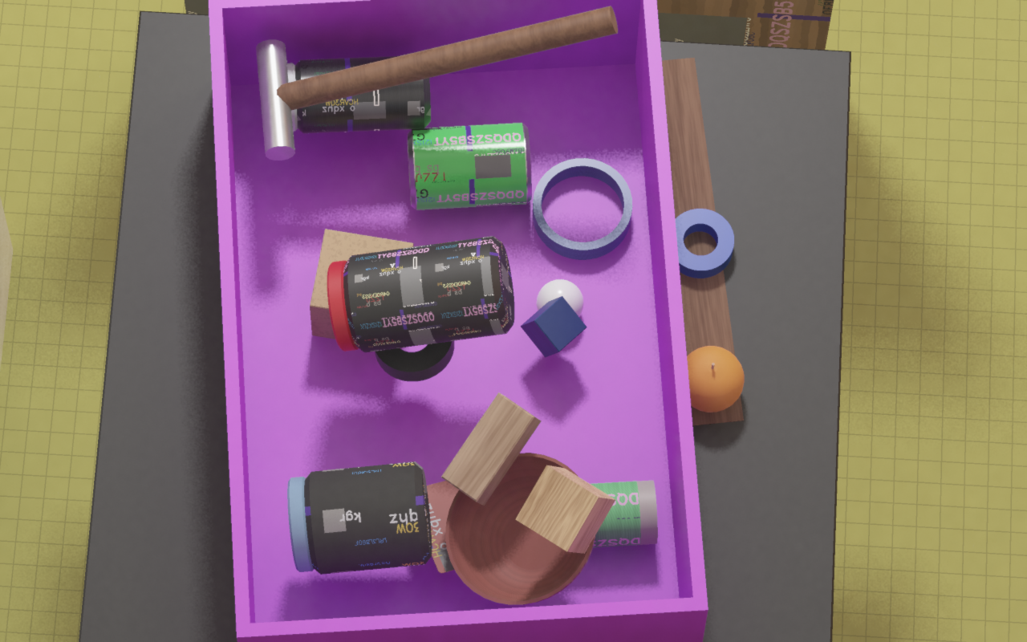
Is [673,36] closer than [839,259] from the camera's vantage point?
No

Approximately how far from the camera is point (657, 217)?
4.007 metres

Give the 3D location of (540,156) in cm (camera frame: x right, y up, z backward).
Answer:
(2.5, 15.1, -415.8)

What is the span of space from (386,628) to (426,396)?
0.322 metres

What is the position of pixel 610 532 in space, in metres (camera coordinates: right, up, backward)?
(0.085, -0.187, -3.976)

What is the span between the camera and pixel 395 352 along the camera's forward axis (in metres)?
3.980

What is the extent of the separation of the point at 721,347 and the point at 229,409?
466 millimetres

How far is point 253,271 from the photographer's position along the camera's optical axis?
4112mm

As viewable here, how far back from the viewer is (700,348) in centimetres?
404.7

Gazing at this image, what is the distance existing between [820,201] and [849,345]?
653 mm

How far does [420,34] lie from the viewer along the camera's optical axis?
410.2cm

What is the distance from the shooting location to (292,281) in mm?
4109

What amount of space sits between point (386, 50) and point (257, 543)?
47.4 centimetres

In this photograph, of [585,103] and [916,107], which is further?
[916,107]

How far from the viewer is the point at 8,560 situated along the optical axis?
4.682 metres

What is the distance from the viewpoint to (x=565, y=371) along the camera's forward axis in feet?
13.386
